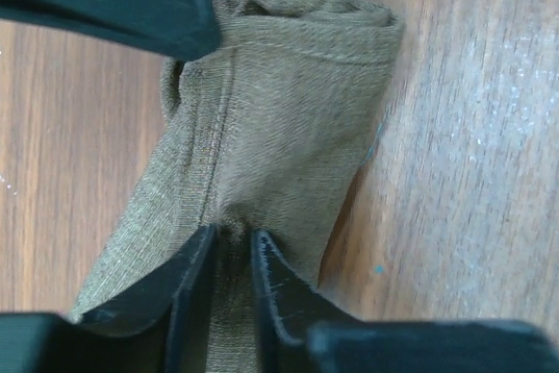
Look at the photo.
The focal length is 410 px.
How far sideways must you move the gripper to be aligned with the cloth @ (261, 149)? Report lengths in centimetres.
Maybe 1 cm to the right.
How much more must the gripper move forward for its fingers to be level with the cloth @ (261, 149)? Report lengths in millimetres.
16 mm or so.
